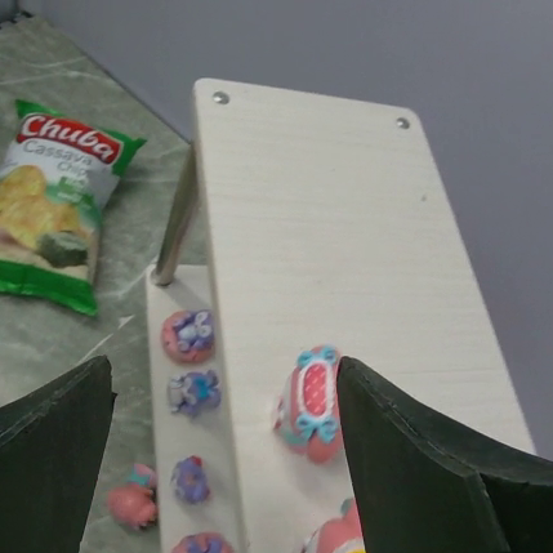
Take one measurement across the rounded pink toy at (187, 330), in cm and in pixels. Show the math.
Actual size ≈ 5.9 cm
Edge pixels: (186, 310), (189, 363)
Apparent size = sqrt((189 - 186)^2 + (363 - 310)^2) = 53 px
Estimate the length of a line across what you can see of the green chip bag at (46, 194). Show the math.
Actual size ≈ 23.3 cm
Edge pixels: (18, 293), (68, 119)
Apparent size = sqrt((68 - 18)^2 + (293 - 119)^2) = 181 px
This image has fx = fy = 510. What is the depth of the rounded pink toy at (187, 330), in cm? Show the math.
Distance = focal length * actual size / apparent size = 510 * 5.9 / 53 = 56.8 cm
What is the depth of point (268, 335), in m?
0.30
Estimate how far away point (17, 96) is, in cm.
76.1
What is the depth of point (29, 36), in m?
0.82
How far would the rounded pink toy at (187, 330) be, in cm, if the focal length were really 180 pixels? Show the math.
Distance = focal length * actual size / apparent size = 180 * 5.9 / 53 = 20.0 cm
